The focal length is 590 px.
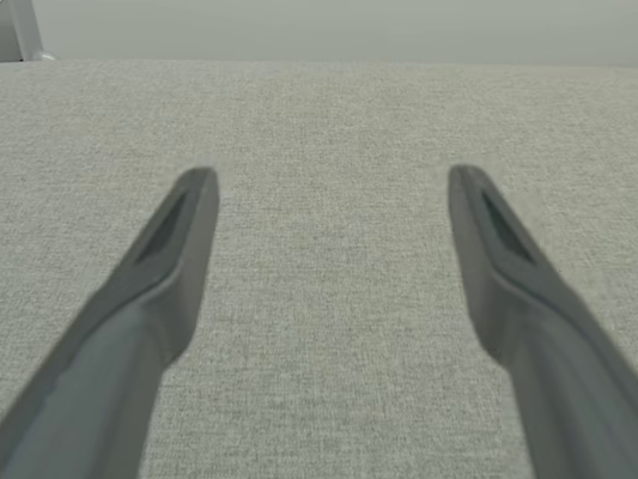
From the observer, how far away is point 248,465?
21.1 cm

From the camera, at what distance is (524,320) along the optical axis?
0.08 m

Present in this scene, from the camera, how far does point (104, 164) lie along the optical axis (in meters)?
0.33

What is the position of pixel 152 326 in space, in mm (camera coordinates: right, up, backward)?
(-21, -11, -77)

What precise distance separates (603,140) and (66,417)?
36.6 cm

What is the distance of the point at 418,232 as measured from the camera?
0.29m

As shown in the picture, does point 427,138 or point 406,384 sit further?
point 427,138

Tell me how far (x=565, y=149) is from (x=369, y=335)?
0.620 ft

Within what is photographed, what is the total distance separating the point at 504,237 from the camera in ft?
0.29

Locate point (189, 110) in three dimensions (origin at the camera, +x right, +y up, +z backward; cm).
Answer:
(-8.5, 8.5, -37.5)

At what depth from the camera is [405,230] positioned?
29.1 cm

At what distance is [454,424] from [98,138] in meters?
0.26

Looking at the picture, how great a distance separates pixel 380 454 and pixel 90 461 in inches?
6.54

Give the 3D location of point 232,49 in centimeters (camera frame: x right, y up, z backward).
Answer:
(-10.5, 23.1, -68.4)

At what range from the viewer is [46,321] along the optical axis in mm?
248

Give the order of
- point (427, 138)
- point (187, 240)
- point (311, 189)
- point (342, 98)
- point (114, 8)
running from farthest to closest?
1. point (114, 8)
2. point (342, 98)
3. point (427, 138)
4. point (311, 189)
5. point (187, 240)

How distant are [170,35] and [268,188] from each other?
44.9 cm

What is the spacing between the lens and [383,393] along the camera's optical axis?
23.1 cm

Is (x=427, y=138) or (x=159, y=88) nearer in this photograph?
(x=427, y=138)

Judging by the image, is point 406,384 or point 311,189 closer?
point 406,384

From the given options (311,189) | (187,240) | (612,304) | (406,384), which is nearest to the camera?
(187,240)

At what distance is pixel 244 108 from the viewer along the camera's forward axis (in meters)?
0.38

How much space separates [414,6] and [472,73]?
0.24 metres
